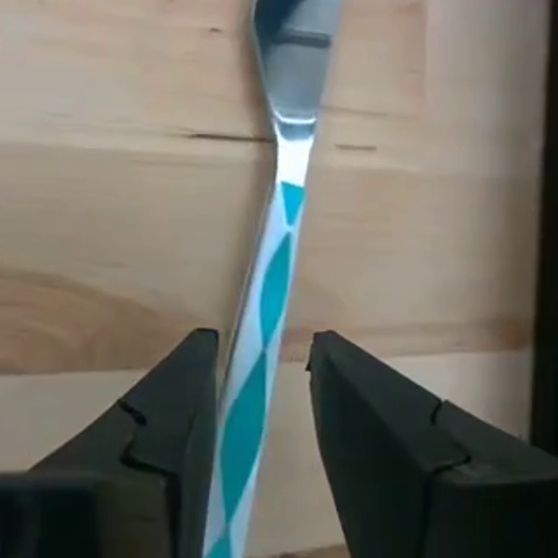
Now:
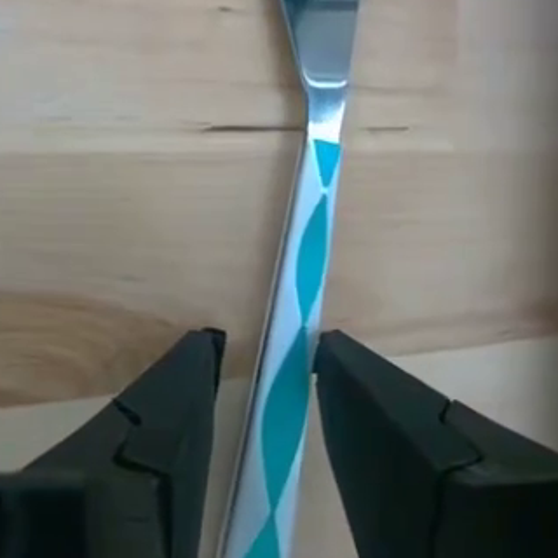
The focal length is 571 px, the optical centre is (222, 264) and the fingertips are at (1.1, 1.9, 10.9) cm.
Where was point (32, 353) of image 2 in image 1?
[21, 327]
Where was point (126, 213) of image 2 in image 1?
[116, 206]
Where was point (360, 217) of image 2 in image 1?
[329, 225]
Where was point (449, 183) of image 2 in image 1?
[413, 202]
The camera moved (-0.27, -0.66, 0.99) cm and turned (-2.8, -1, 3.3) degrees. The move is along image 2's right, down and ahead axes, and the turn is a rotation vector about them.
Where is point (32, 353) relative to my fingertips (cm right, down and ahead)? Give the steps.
Same point in image 1: (21, 327)
Lens distortion: small
Without the rotation = (21, 327) rotated by (2.8, 1, -3.3) degrees = (36, 310)
Disparity in y = 310 − 353 = -43 px
Pixels from centre = 310 − 264 = 46 px
Depth = (focal length × move down − pixels from centre × move ahead) ÷ disparity = (571 × (-0.66) − 46 × 0.99) ÷ (-43) = (-376.86 − 45.54) ÷ (-43) = -422.4 ÷ (-43) = 9.8 cm
Right of the camera = (x − centre x) × depth ÷ focal length = (32 − 222) × 9.8 ÷ 571 = -3.3 cm
Down from the camera = (y − centre y) × depth ÷ focal length = (353 − 264) × 9.8 ÷ 571 = 1.5 cm
Offset = (right, down, depth) − fingertips = (-3.3, 1.5, 9.8) − (1.1, 1.9, 10.9) = (-4.4, -0.4, -1.1) cm
Is that point where the fingertips would close? maybe
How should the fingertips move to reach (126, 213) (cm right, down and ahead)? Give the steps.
Same point in image 1: (116, 206)
Lens distortion: small
Without the rotation = (116, 206) rotated by (2.8, 1, -3.3) degrees = (122, 184)
Disparity in y = 184 − 213 = -29 px
Pixels from centre = 184 − 264 = -80 px
Depth = (focal length × move down − pixels from centre × move ahead) ÷ disparity = (571 × (-0.66) − (-80) × 0.99) ÷ (-29) = (-376.86 − (-79.2)) ÷ (-29) = -297.66 ÷ (-29) = 10.3 cm
Right of the camera = (x − centre x) × depth ÷ focal length = (126 − 222) × 10.3 ÷ 571 = -1.7 cm
Down from the camera = (y − centre y) × depth ÷ focal length = (213 − 264) × 10.3 ÷ 571 = -0.9 cm
Offset = (right, down, depth) − fingertips = (-1.7, -0.9, 10.3) − (1.1, 1.9, 10.9) = (-2.8, -2.8, -0.6) cm
Is that point where the fingertips would close? no
